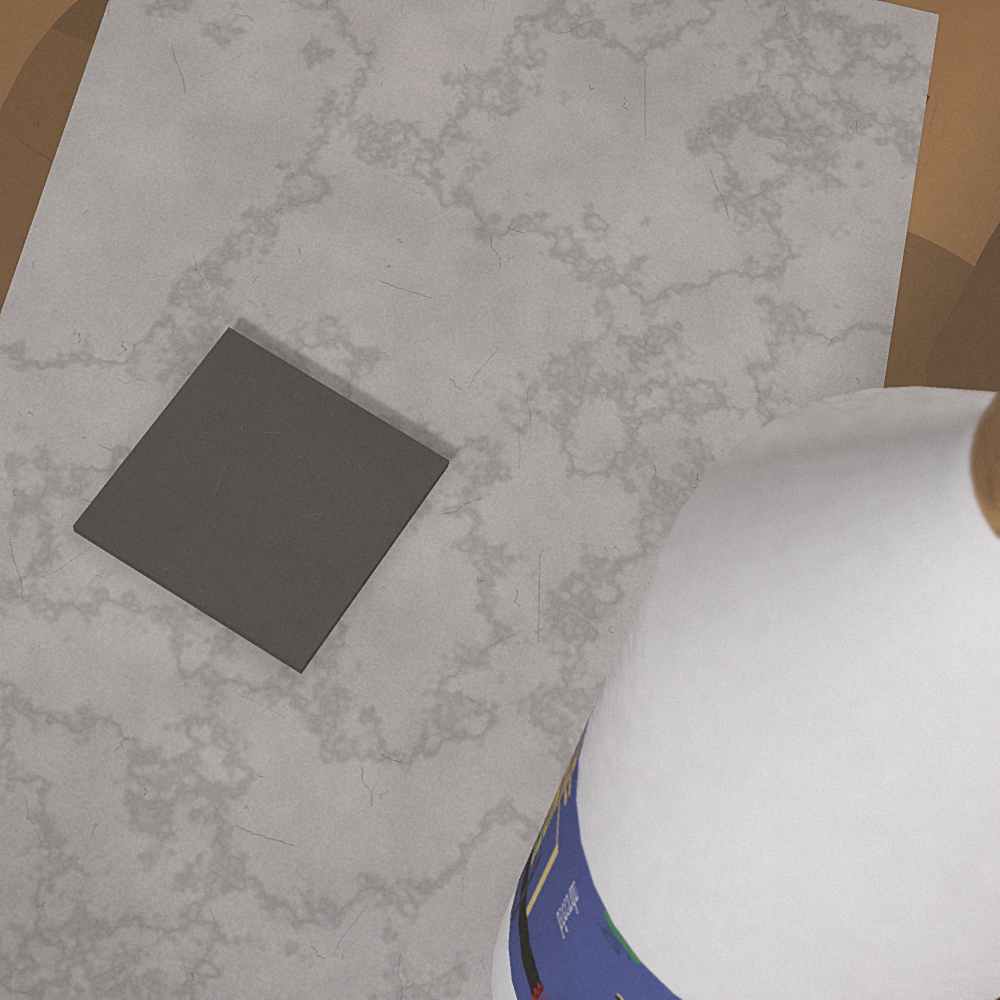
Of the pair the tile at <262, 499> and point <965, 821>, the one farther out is the tile at <262, 499>.
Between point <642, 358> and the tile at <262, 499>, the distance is 0.112 m.
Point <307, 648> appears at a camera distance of 0.559 m.
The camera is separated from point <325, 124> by 0.626 m.
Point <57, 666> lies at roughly 0.554 m from the camera.
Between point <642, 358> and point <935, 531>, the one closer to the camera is point <935, 531>.
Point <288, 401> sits 0.586 m from the camera.
